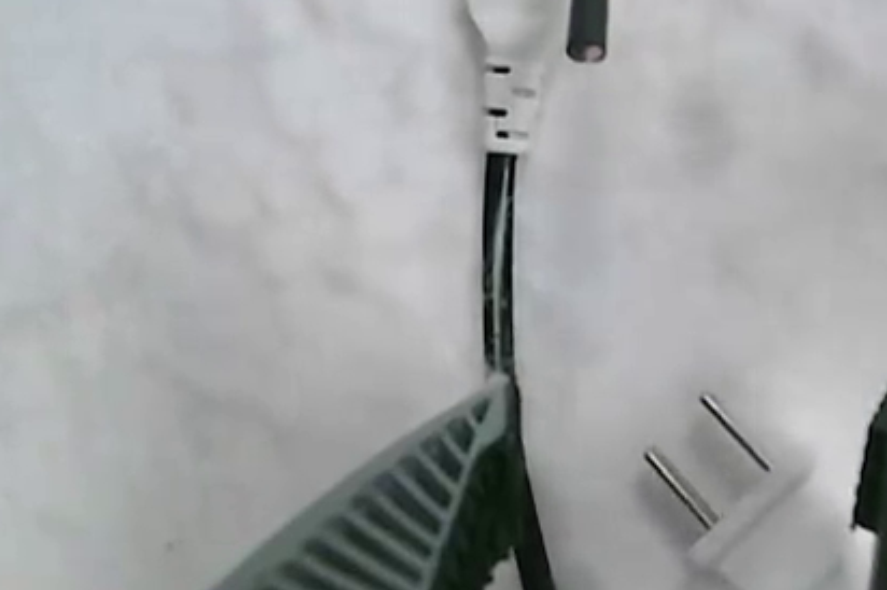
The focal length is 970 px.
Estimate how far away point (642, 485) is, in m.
0.156
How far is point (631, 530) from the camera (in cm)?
15.5
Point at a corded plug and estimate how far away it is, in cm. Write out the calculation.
Position in the image: (778, 548)
Edges: (723, 578), (803, 464)
Apparent size = sqrt((803 - 723)**2 + (578 - 464)**2) = 139 px
Physical size ~ 2.2 cm
Depth = focal length * physical size / apparent size = 970 * 2.2 / 139 = 15.4 cm
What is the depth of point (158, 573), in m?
0.180
